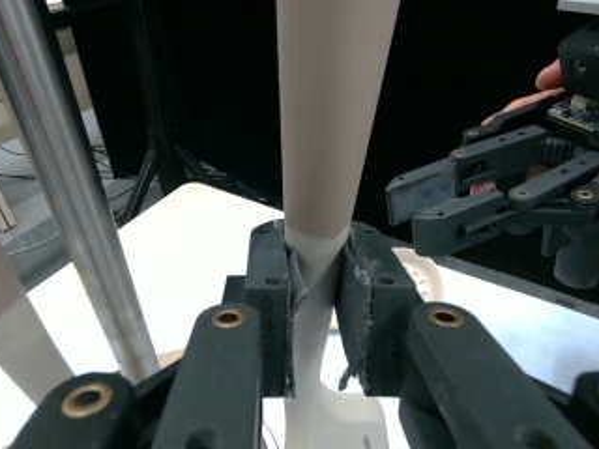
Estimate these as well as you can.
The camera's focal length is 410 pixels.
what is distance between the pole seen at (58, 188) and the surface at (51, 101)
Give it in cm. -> 2.7
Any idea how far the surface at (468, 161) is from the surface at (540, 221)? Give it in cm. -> 4.7
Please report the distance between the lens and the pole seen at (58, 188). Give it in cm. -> 11.8
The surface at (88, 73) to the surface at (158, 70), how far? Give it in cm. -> 20.6
